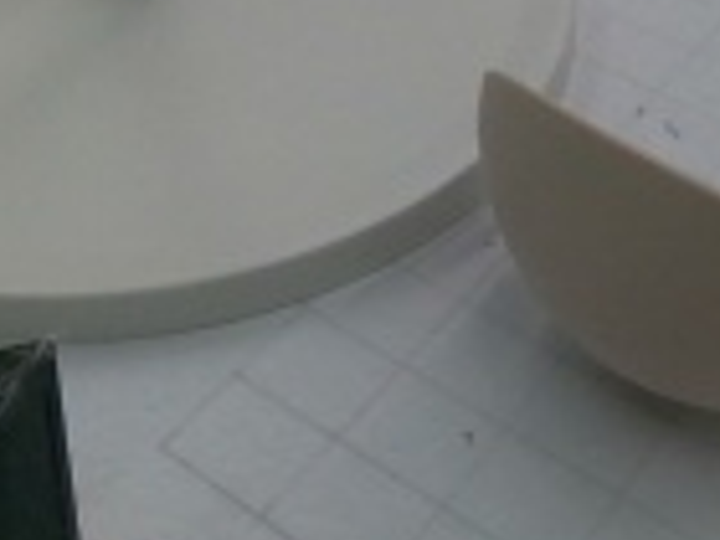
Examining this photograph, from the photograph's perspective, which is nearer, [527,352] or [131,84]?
[527,352]

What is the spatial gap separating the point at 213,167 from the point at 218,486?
71 millimetres

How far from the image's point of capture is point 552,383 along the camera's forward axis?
20.7cm

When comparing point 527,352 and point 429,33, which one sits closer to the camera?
point 527,352

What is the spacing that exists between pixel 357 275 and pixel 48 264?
5.8cm

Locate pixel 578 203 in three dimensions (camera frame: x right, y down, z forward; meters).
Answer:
(0.035, -0.010, 0.173)

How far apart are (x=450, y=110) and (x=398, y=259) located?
3.7 cm

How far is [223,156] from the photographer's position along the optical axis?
238 mm

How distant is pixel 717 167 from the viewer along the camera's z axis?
0.243 meters

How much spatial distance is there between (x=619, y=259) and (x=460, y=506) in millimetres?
52

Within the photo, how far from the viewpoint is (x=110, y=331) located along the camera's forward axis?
0.218 metres

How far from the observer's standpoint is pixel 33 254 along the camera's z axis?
223 millimetres

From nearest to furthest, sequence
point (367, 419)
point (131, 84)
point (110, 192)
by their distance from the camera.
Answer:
point (367, 419) < point (110, 192) < point (131, 84)

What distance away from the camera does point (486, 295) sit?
22.2cm

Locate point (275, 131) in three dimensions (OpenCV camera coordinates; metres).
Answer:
(-0.017, -0.029, 0.242)

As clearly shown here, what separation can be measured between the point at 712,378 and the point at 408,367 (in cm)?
5.9

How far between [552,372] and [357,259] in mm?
45

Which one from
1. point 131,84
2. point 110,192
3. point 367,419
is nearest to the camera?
point 367,419

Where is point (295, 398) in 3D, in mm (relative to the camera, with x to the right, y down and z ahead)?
(-11, 24, 208)

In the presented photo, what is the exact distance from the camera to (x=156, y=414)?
207 mm

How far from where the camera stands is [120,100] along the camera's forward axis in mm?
251

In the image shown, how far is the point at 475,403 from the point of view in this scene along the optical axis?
20.5 centimetres

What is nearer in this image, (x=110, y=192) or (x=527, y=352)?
(x=527, y=352)
